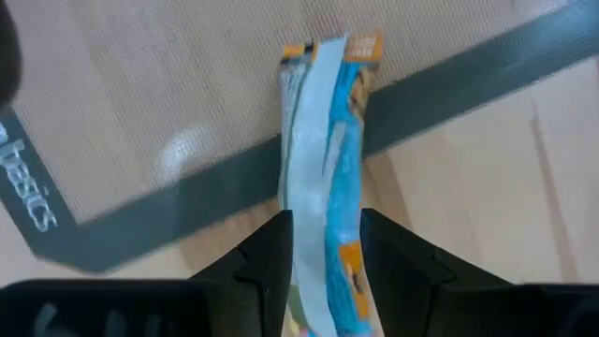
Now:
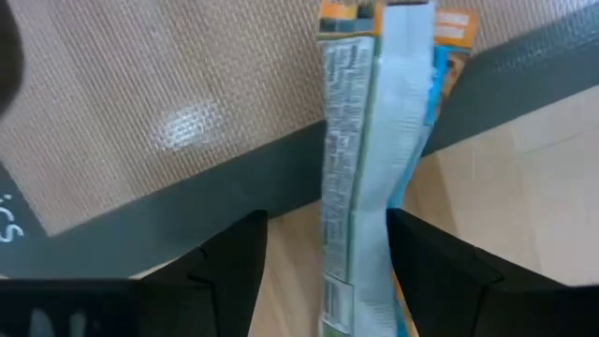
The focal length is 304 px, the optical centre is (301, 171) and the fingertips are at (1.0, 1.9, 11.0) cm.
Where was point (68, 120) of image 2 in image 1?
[97, 127]
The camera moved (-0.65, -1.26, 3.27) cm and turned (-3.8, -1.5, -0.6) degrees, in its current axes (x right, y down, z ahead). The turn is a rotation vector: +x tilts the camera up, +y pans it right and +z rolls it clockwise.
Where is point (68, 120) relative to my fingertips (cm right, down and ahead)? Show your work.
In image 1: (97, 127)
Lens distortion: small
Corrected for the turn = (97, 127) rotated by (3.8, 1.5, 0.6) degrees = (107, 105)
Disparity in x = 107 - 68 = 39 px
Pixels from centre = 107 - 301 = -194 px
Depth = (focal length * move right - pixels from centre * move ahead) / disparity = (304 * (-0.65) - (-194) * 3.27) / 39 = (-197.6 - (-634.38)) / 39 = 436.78 / 39 = 11.2 cm
Right of the camera = (x - centre x) * depth / focal length = (68 - 301) * 11.2 / 304 = -8.6 cm
Down from the camera = (y - centre y) * depth / focal length = (120 - 171) * 11.2 / 304 = -1.9 cm
Offset = (right, down, depth) - fingertips = (-8.6, -1.9, 11.2) - (1.0, 1.9, 11.0) = (-9.6, -3.8, 0.2) cm
Between the fingers? no
